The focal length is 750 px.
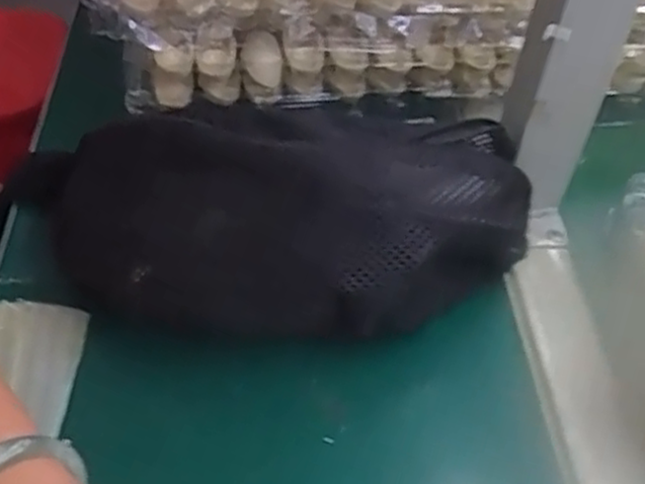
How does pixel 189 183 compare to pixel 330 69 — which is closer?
pixel 189 183

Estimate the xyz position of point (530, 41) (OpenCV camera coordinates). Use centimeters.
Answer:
(14.3, -13.7, 51.5)

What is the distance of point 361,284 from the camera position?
15.31 inches

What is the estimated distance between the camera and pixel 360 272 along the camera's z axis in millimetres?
387

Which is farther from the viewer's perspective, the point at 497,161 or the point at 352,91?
the point at 352,91

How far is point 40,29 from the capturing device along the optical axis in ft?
3.768

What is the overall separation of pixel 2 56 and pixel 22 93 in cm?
9.3

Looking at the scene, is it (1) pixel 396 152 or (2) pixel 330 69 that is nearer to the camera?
(1) pixel 396 152

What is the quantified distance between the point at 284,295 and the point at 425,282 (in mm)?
75

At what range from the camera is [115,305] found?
16.26 inches

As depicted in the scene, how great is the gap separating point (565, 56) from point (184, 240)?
29.8 centimetres

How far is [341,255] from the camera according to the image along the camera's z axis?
389 millimetres

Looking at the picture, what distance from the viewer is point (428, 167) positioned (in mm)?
402

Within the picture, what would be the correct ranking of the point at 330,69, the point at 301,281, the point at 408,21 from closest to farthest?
the point at 301,281
the point at 408,21
the point at 330,69

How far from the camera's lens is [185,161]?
15.78 inches

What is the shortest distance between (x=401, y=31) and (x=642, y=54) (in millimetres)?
186

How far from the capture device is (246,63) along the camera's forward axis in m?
0.514

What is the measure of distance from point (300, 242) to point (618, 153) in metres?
0.311

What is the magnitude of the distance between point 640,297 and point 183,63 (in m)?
0.326

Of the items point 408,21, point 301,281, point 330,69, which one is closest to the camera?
point 301,281

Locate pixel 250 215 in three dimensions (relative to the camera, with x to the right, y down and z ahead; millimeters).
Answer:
(-38, -14, 400)

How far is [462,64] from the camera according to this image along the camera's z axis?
538 mm

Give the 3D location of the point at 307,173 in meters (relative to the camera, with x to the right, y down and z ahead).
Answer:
(-0.008, -0.036, 0.395)
